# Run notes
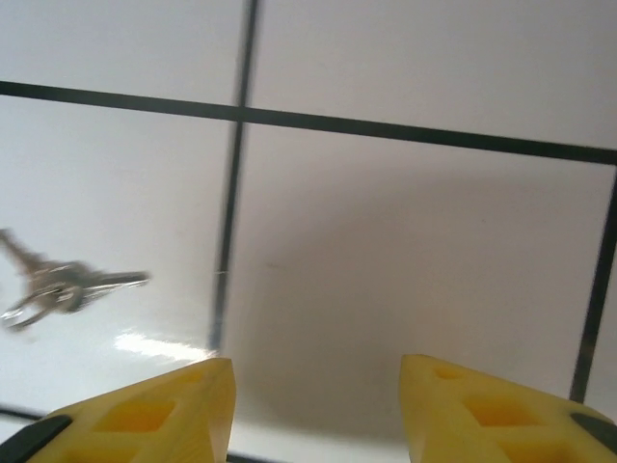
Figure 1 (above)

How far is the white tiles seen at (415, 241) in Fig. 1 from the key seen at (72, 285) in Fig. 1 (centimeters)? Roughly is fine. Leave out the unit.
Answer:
10
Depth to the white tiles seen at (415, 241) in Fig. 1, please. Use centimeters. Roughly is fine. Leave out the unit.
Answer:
10
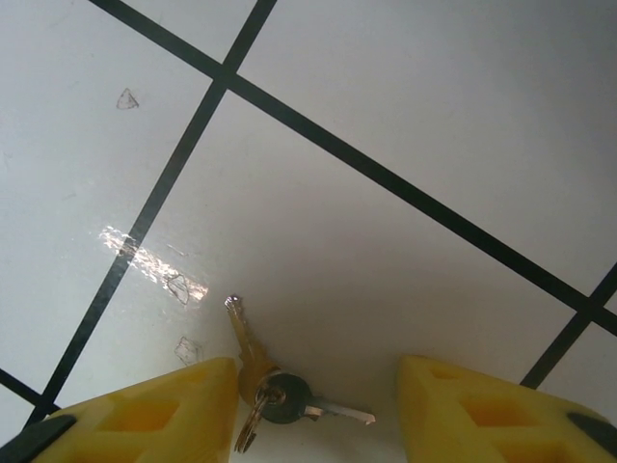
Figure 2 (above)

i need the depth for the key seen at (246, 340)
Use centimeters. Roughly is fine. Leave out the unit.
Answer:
10
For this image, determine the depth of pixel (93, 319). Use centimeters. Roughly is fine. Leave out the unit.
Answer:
10
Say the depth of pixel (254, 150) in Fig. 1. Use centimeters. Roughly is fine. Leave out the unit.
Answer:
10
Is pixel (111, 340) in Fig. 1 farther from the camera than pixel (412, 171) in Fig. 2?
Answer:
yes
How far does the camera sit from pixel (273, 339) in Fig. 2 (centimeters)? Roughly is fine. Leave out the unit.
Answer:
9
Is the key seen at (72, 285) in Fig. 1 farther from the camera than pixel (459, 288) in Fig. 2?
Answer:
yes
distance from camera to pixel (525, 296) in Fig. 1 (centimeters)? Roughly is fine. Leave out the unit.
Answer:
10
